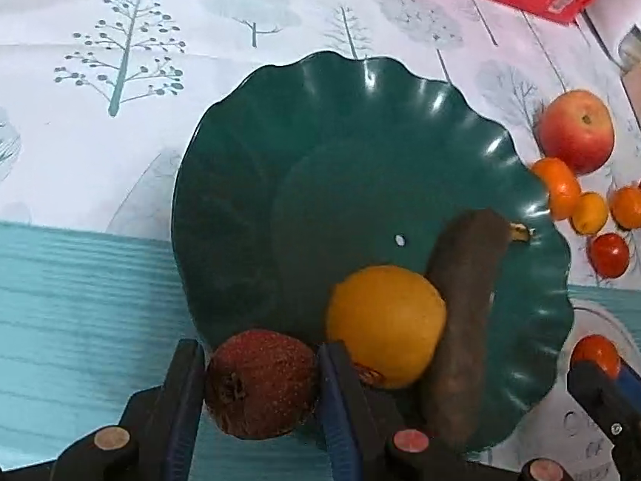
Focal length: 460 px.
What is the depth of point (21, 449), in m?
0.171
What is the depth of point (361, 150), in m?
0.267
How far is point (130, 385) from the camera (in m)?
0.194
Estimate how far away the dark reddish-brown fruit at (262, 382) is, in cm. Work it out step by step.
True size ≈ 3.0 cm
Opposite edges: (259, 440), (265, 329)
Size in pixels = sqrt((265 - 259)^2 + (440 - 329)^2) = 111 px
Distance = focal length * true size / size in pixels = 460 * 3.0 / 111 = 12.4 cm
